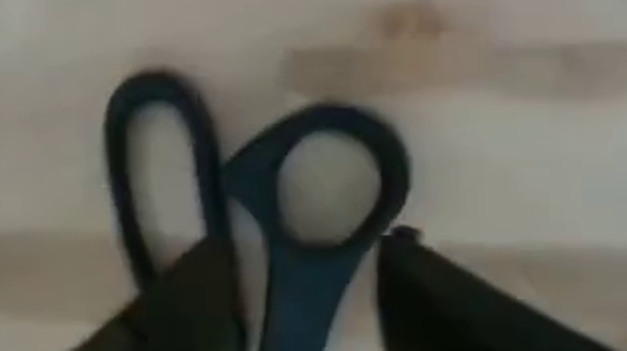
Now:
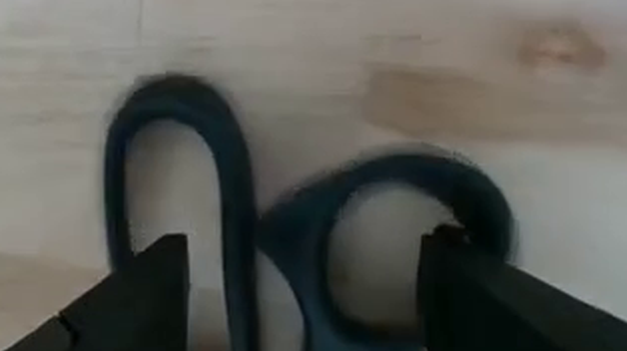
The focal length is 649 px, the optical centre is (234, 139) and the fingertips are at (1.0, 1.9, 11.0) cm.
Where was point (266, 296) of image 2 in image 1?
[238, 231]
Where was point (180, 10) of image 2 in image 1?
[144, 19]
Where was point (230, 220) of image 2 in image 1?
[203, 176]
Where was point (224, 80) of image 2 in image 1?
[185, 68]
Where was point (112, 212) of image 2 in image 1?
[117, 184]
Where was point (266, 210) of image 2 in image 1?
[227, 162]
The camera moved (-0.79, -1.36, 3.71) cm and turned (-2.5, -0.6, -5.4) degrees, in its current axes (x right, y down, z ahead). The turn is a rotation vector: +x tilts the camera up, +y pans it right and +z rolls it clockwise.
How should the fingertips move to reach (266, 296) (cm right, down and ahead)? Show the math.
In image 1: (238, 231)
Lens distortion: small
Corrected for the turn = (238, 231) rotated by (2.5, 0.6, 5.4) degrees = (237, 203)
Parallax in y = 203 − 296 = -93 px
Pixels from centre = 203 − 139 = 64 px
Depth = (focal length × move down − pixels from centre × move ahead) / parallax = (649 × (-1.36) − 64 × 3.71) / (-93) = (-882.64 − 237.44) / (-93) = -1120.08 / (-93) = 12.0 cm
Right of the camera = (x − centre x) × depth / focal length = (266 − 234) × 12.0 / 649 = 0.6 cm
Down from the camera = (y − centre y) × depth / focal length = (296 − 139) × 12.0 / 649 = 2.9 cm
From the fingertips = (right, down, depth) − fingertips = (0.6, 2.9, 12.0) − (1.0, 1.9, 11.0) = (-0.4, 1.0, 1.0) cm
Between the fingers? maybe
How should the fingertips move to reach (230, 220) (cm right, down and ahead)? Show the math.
In image 1: (203, 176)
Lens distortion: small
Corrected for the turn = (203, 176) rotated by (2.5, 0.6, 5.4) degrees = (208, 145)
Parallax in y = 145 − 220 = -75 px
Pixels from centre = 145 − 139 = 6 px
Depth = (focal length × move down − pixels from centre × move ahead) / parallax = (649 × (-1.36) − 6 × 3.71) / (-75) = (-882.64 − 22.26) / (-75) = -904.9 / (-75) = 12.1 cm
Right of the camera = (x − centre x) × depth / focal length = (230 − 234) × 12.1 / 649 = -0.1 cm
Down from the camera = (y − centre y) × depth / focal length = (220 − 139) × 12.1 / 649 = 1.5 cm
From the fingertips = (right, down, depth) − fingertips = (-0.1, 1.5, 12.1) − (1.0, 1.9, 11.0) = (-1.1, -0.4, 1.1) cm
Between the fingers? maybe
